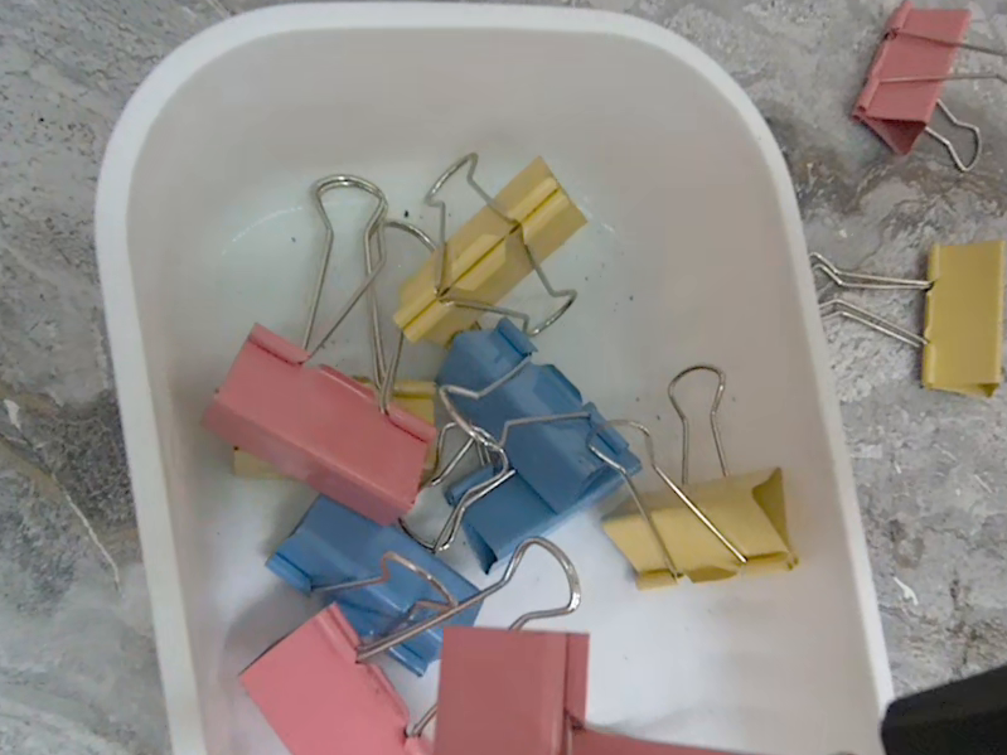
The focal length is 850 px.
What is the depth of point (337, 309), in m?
0.233
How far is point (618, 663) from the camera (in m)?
0.253
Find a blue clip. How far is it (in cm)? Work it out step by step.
Position in the image: (563, 483)
Endpoints: (459, 334), (565, 520)
Span in the image = sqrt((565 - 459)**2 + (520 - 334)**2) = 214 px
Physical span ~ 5.5 cm
Distance from the camera = focal length * physical span / span in the image = 850 * 5.5 / 214 = 21.8 cm
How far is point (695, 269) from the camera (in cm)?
24.7
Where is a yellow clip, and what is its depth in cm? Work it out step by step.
Position in the image: (497, 251)
Endpoints: (405, 333), (564, 189)
Span in the image = sqrt((564 - 405)**2 + (333 - 189)**2) = 215 px
Physical span ~ 5.1 cm
Distance from the camera = focal length * physical span / span in the image = 850 * 5.1 / 215 = 20.2 cm
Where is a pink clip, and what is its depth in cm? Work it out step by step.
Position in the image: (295, 409)
Endpoints: (227, 374), (421, 482)
Span in the image = sqrt((421 - 227)**2 + (482 - 374)**2) = 222 px
Physical span ~ 5.0 cm
Distance from the camera = focal length * physical span / span in the image = 850 * 5.0 / 222 = 19.1 cm
